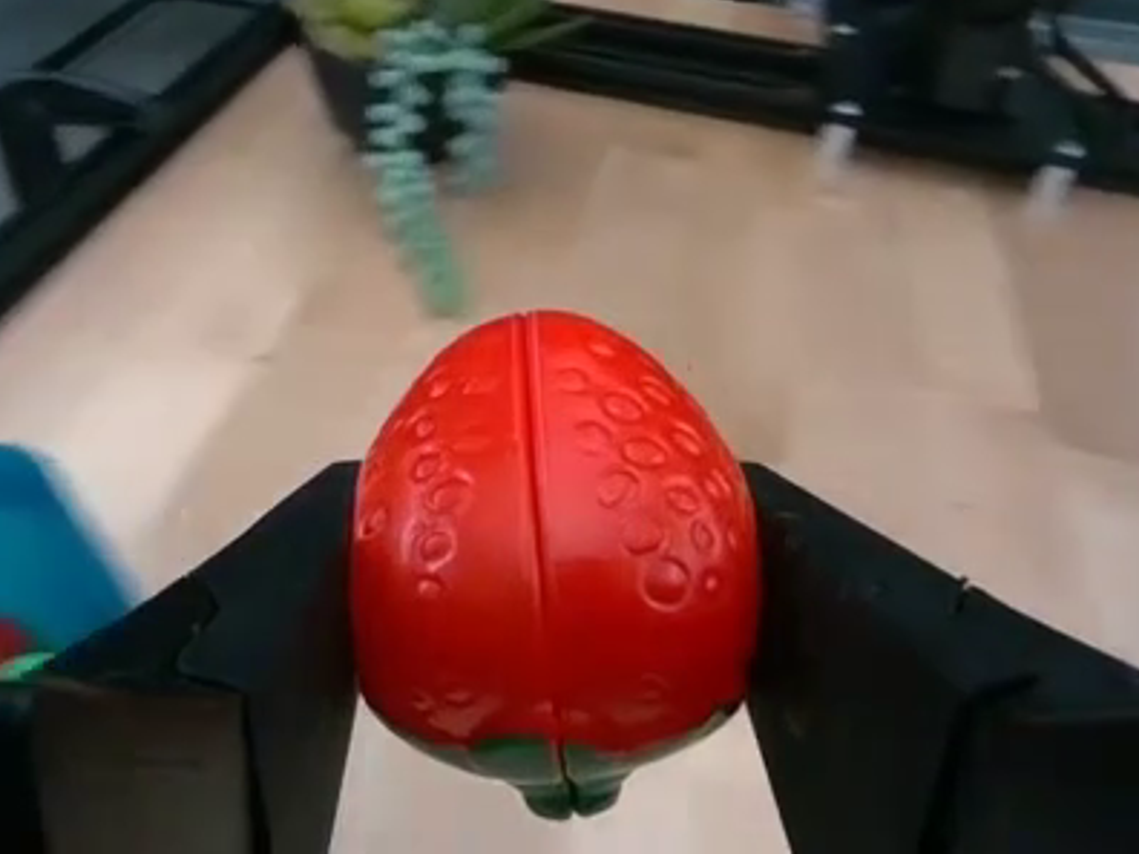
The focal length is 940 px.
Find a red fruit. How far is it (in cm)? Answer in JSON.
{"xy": [556, 590], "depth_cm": 7.5}
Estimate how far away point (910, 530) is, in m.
0.30
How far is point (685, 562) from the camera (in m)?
0.08
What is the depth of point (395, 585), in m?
0.08
